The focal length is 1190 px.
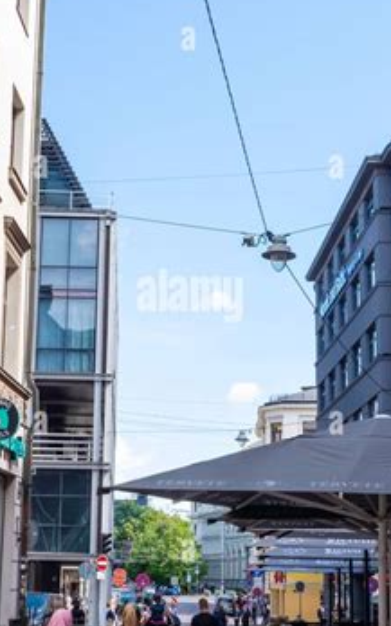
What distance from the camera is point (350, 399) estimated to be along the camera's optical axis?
52.6m

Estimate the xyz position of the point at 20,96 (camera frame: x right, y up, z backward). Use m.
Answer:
(-3.18, 3.93, -21.79)

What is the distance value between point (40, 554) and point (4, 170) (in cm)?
3065

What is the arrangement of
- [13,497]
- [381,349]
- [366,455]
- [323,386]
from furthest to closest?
[323,386] → [381,349] → [13,497] → [366,455]

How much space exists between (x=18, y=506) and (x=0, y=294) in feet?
13.3

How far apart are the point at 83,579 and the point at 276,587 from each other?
10138mm

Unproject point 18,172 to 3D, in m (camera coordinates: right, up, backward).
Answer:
(-3.21, 2.55, -21.72)

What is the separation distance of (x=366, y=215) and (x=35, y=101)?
3052cm

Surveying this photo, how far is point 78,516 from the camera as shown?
1938 inches

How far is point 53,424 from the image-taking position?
5455 centimetres

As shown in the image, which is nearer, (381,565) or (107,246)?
(381,565)

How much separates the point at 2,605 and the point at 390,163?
32114 mm

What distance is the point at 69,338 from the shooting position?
50305 mm

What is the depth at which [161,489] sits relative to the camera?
32.5ft

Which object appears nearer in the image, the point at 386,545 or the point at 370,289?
the point at 386,545

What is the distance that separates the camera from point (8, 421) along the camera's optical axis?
18185 mm

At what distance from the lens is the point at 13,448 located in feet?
66.0

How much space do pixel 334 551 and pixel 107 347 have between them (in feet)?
98.2

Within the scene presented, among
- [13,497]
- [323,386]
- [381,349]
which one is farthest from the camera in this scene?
[323,386]

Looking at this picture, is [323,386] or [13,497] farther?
[323,386]

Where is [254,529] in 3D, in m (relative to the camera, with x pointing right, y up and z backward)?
(0.83, -3.01, -16.51)

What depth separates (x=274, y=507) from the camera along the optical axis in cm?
1359

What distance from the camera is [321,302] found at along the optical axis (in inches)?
2537
